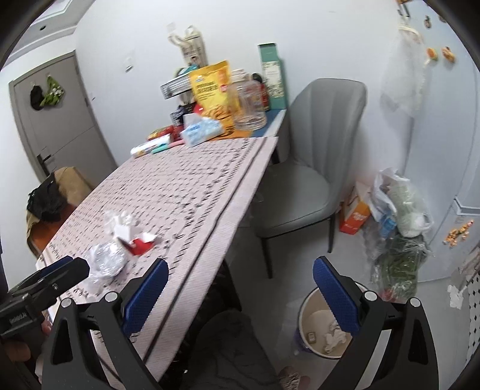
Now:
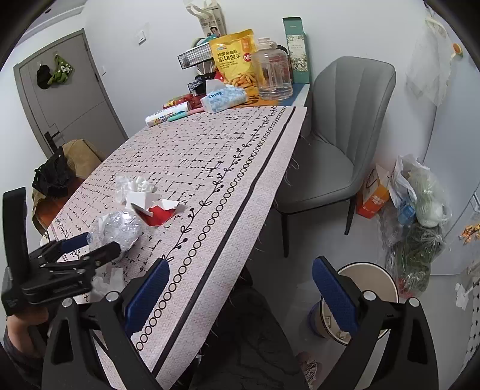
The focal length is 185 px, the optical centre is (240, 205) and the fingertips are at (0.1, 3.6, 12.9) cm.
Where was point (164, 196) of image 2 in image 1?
[145, 229]
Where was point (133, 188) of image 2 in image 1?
[119, 221]
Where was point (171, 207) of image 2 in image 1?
[150, 240]
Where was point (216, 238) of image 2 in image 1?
[186, 266]
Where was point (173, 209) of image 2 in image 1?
[152, 241]
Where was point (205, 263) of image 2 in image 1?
[177, 286]
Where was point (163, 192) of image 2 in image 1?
[144, 225]
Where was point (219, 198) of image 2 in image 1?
[189, 232]
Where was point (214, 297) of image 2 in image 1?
[184, 313]
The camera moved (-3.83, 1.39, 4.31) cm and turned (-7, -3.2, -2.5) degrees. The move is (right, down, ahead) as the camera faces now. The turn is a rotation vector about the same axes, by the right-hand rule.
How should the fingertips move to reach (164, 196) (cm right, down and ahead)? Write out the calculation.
Match in image 1: (145, 229)
Lens distortion: too large to triangulate
Depth: about 29.2 cm
Right of the camera: about -12.6 cm
Down from the camera: about -1.6 cm
From the fingertips = (right, down, depth) - fingertips = (-12.6, -1.6, 29.2) - (0.1, 3.6, 12.9) = (-12.7, -5.2, 16.3) cm
Would closing now pinch that exact spot? no
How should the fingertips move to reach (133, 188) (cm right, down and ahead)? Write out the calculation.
Match in image 1: (119, 221)
Lens distortion: too large to triangulate
Depth: about 28.7 cm
Right of the camera: about -19.0 cm
Down from the camera: about -3.1 cm
From the fingertips = (right, down, depth) - fingertips = (-19.0, -3.1, 28.7) - (0.1, 3.6, 12.9) = (-19.1, -6.7, 15.8) cm
Would closing now pinch that exact spot? no
